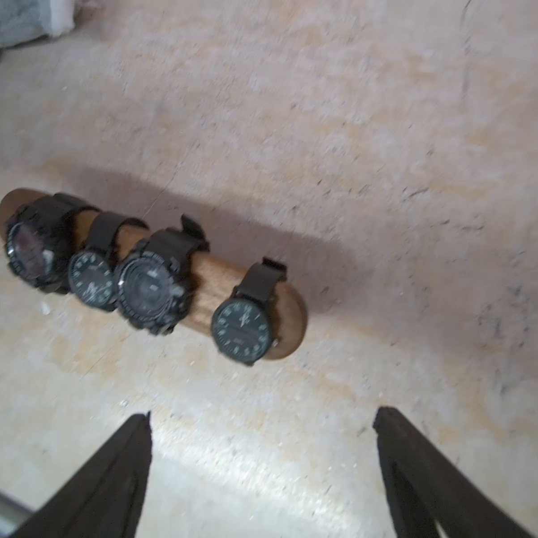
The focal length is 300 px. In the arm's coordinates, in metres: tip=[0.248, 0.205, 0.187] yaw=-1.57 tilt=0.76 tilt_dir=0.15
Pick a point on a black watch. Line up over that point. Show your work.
Black watch: at (92, 277)
Where the gripper would land: (290, 387)
Error right in the picture ≈ -0.126 m
Error up in the picture ≈ 0.071 m
Picture right, in the arm's axes = (cos(yaw), sin(yaw)) = (cos(-1.57), sin(-1.57)) = (0.001, -1.000)
Picture up, in the arm's axes = (-sin(yaw), cos(yaw)) = (1.000, 0.001)
Move = error right × picture right + error up × picture up = -0.126 × (0.001, -1.000) + 0.071 × (1.000, 0.001) = (0.071, 0.126) m
Goal = tip + move = (0.248, 0.205) + (0.071, 0.126) = (0.319, 0.331) m
Length of the move = √(0.071² + 0.126²) = 0.145 m
Lined up before moving (within 0.02 m)? 0.145 ≥ 0.02, so no
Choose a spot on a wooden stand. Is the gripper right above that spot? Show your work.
Wooden stand: at (217, 275)
Where the gripper would land: (290, 387)
Error right in the picture ≈ -0.042 m
Error up in the picture ≈ 0.072 m
Picture right, in the arm's axes = (cos(yaw), sin(yaw)) = (cos(-1.57), sin(-1.57)) = (0.001, -1.000)
Picture up, in the arm's axes = (-sin(yaw), cos(yaw)) = (1.000, 0.001)
Move = error right × picture right + error up × picture up = -0.042 × (0.001, -1.000) + 0.072 × (1.000, 0.001) = (0.072, 0.042) m
Goal = tip + move = (0.248, 0.205) + (0.072, 0.042) = (0.320, 0.247) m
Length of the move = √(0.072² + 0.042²) = 0.083 m
Lined up (within 0.02 m)? 0.083 ≥ 0.02, so no
